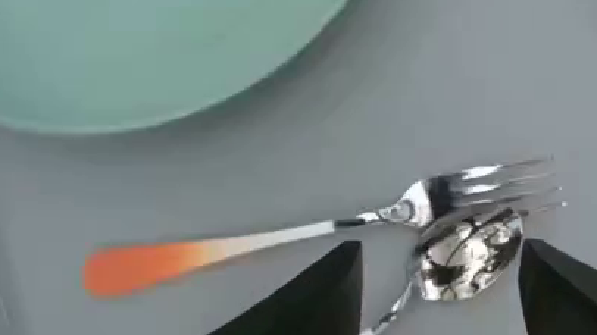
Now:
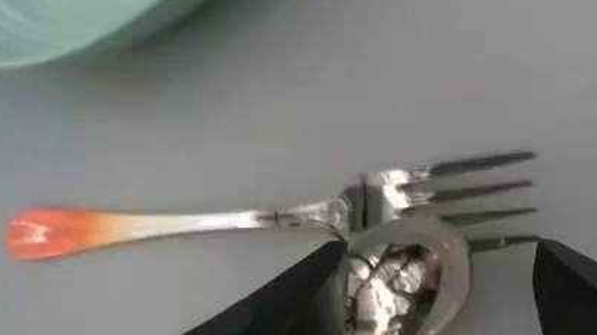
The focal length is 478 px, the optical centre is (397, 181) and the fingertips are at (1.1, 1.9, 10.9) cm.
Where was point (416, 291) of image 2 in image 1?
[507, 241]
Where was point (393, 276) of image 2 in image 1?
[491, 233]
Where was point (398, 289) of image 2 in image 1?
[492, 243]
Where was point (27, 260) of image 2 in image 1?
[113, 292]
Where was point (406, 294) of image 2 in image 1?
[497, 245]
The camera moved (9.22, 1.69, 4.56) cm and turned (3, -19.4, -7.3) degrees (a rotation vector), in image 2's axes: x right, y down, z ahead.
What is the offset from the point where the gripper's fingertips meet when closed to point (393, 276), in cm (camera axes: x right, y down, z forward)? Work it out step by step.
In image 1: (491, 233)
Lens distortion: small
Corrected for the turn = (491, 233) rotated by (-3, 19.4, 7.3) degrees = (669, 292)
Parallax in x = 669 − 393 = 276 px
Pixels from centre = 669 − 397 = 272 px
Depth = (focal length × move right − pixels from centre × move ahead) / parallax = (478 × 9.22 − 272 × 4.56) / 276 = (4407.16 − 1240.32) / 276 = 3166.84 / 276 = 11.5 cm
Right of the camera = (x − centre x) × depth / focal length = (393 − 397) × 11.5 / 478 = -0.1 cm
Down from the camera = (y − centre y) × depth / focal length = (276 − 181) × 11.5 / 478 = 2.3 cm
Offset = (right, down, depth) − fingertips = (-0.1, 2.3, 11.5) − (1.1, 1.9, 10.9) = (-1.2, 0.4, 0.6) cm
Is that point where the fingertips would close? yes
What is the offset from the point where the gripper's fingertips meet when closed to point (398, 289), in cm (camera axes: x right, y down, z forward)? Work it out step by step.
In image 1: (492, 243)
Lens distortion: small
Corrected for the turn = (492, 243) rotated by (-3, 19.4, 7.3) degrees = (669, 304)
Parallax in x = 669 − 398 = 271 px
Pixels from centre = 669 − 397 = 272 px
Depth = (focal length × move right − pixels from centre × move ahead) / parallax = (478 × 9.22 − 272 × 4.56) / 271 = (4407.16 − 1240.32) / 271 = 3166.84 / 271 = 11.7 cm
Right of the camera = (x − centre x) × depth / focal length = (398 − 397) × 11.7 / 478 = 0.0 cm
Down from the camera = (y − centre y) × depth / focal length = (289 − 181) × 11.7 / 478 = 2.6 cm
Offset = (right, down, depth) − fingertips = (0.0, 2.6, 11.7) − (1.1, 1.9, 10.9) = (-1.1, 0.7, 0.8) cm
Is that point where the fingertips would close? maybe
